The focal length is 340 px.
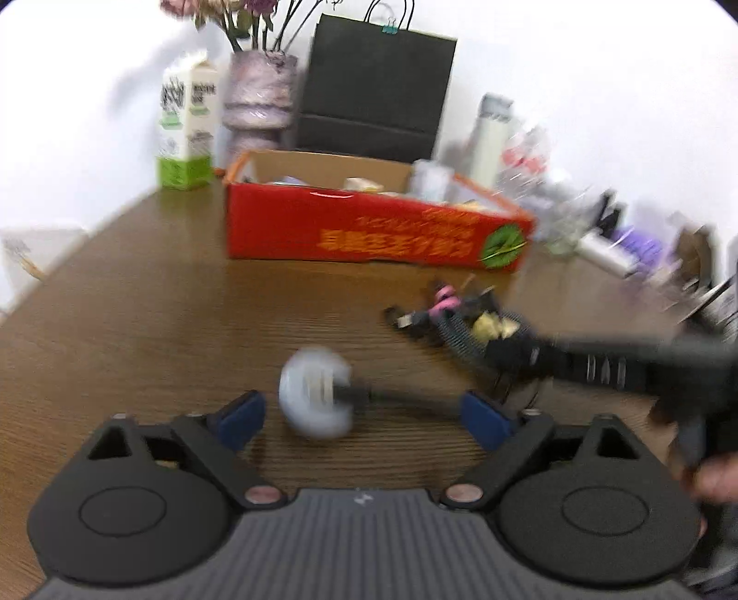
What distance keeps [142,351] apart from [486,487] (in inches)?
8.00

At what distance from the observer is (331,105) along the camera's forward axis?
51.8cm

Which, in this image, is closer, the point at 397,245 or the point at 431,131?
the point at 397,245

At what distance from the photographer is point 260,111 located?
1.629 ft

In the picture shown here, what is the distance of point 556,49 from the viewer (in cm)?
54.4

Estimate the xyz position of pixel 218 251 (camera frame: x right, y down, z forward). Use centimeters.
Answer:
(-14.1, -5.5, 30.6)

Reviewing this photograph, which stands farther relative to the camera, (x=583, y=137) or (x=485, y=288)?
(x=583, y=137)

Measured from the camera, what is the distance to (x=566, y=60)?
22.03 inches

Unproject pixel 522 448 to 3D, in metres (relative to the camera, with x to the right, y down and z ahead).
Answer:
(0.039, 0.035, 0.074)

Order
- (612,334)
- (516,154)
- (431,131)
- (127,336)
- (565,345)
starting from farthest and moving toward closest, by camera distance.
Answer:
(516,154) → (431,131) → (612,334) → (127,336) → (565,345)

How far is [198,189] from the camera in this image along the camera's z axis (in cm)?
47.4

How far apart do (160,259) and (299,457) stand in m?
0.235

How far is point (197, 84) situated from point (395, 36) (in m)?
0.344

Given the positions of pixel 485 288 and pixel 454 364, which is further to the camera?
pixel 485 288

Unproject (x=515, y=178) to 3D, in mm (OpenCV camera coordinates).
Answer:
(332, -290, 677)

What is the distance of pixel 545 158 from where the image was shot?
670 mm

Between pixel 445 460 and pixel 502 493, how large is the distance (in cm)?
10.7

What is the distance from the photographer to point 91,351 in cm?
16.8

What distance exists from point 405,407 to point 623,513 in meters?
0.147

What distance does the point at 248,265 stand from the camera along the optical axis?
0.289 m

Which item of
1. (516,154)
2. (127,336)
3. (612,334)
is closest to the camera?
(127,336)

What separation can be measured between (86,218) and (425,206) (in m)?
0.848

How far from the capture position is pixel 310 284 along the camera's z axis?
28.2cm
